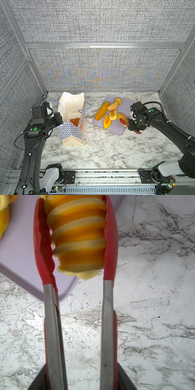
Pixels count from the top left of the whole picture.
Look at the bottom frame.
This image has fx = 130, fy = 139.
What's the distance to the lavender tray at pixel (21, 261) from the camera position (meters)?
0.198
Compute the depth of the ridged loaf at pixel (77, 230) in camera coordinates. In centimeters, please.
9.7
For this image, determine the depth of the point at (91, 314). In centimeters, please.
22.0
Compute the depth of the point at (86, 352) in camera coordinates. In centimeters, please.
23.5
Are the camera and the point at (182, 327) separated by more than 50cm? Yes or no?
no
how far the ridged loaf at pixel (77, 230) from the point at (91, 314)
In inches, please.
5.7
